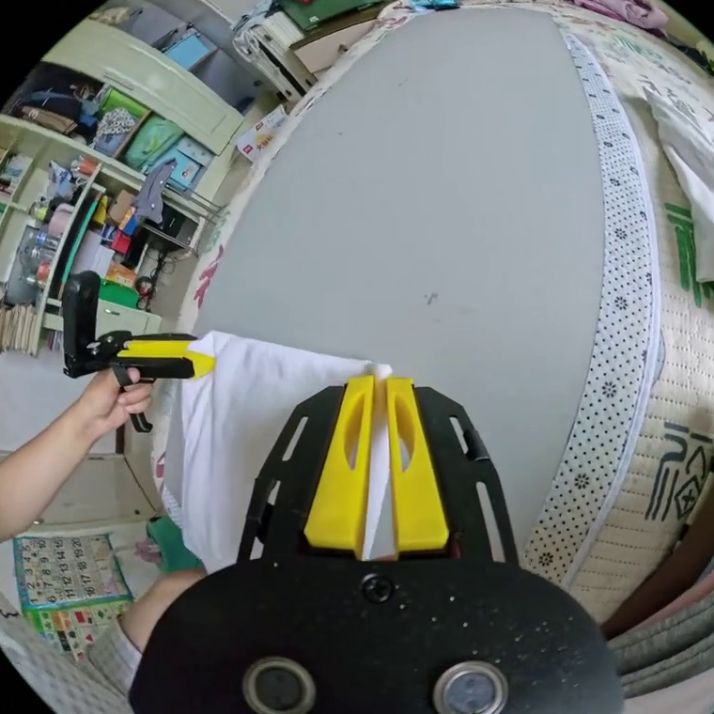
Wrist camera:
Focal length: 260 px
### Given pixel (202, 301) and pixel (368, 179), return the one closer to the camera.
pixel (368, 179)

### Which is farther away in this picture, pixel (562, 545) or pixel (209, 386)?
pixel (209, 386)

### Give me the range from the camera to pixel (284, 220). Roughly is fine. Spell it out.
three hundred thirty millimetres

